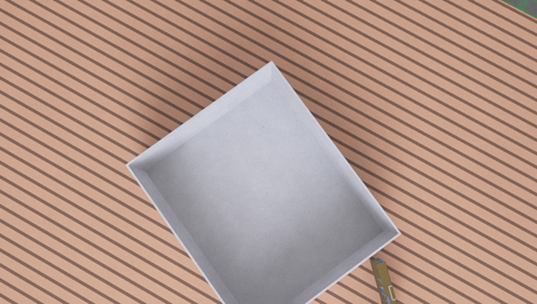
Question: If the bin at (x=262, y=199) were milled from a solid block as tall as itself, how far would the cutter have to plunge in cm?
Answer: Approx. 7.5 centimetres

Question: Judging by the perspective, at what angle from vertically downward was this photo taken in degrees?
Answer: Approx. 6°

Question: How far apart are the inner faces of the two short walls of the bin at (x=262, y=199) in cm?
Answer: Approx. 21.6 centimetres

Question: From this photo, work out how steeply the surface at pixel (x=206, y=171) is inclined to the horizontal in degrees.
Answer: Approx. 0°

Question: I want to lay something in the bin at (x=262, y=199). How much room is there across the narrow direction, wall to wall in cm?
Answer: Approx. 18.0 centimetres

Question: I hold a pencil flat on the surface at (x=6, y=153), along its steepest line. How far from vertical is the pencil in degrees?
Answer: Approx. 90°

